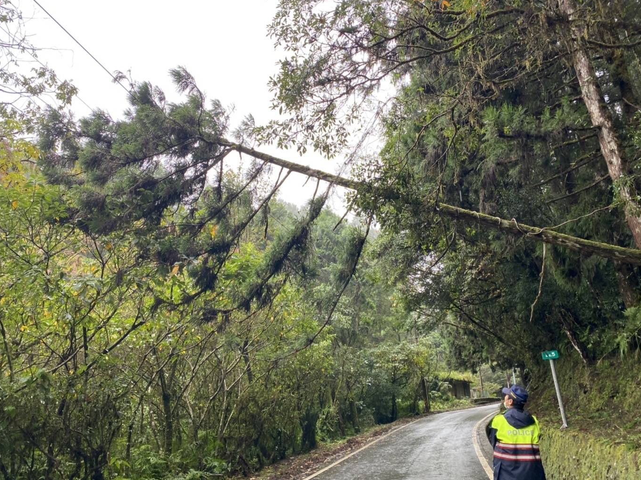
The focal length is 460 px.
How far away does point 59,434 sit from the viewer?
22.4 feet

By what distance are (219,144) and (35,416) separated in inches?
183

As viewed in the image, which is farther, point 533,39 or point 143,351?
point 143,351

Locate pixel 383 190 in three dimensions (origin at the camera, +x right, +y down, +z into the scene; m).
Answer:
(0.86, -0.67, 6.31)

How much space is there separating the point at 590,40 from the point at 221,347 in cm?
971

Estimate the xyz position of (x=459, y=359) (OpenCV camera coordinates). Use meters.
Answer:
(5.75, 4.95, 18.96)

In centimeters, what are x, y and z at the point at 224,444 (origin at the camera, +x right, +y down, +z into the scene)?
(-249, 534, 1196)

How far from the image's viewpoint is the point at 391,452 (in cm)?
1366

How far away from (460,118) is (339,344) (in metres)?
17.6

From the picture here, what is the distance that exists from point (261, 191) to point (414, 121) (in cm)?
291

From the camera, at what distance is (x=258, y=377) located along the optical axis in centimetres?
1259

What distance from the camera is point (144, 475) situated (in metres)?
9.49

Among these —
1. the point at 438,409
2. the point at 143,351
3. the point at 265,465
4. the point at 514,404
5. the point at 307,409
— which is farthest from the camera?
the point at 438,409

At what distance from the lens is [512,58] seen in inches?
305

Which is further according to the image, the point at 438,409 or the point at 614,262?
the point at 438,409

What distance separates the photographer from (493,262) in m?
9.87

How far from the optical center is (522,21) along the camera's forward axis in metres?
6.34

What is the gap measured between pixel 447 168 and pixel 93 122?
19.6 feet

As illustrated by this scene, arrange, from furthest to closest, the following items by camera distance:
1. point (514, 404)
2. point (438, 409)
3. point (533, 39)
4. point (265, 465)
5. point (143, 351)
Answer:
point (438, 409), point (265, 465), point (143, 351), point (533, 39), point (514, 404)

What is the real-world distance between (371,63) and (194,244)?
382cm

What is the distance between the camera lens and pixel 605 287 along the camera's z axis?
9.12 metres

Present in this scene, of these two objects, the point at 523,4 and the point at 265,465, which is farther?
the point at 265,465

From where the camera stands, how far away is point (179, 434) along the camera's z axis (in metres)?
11.4
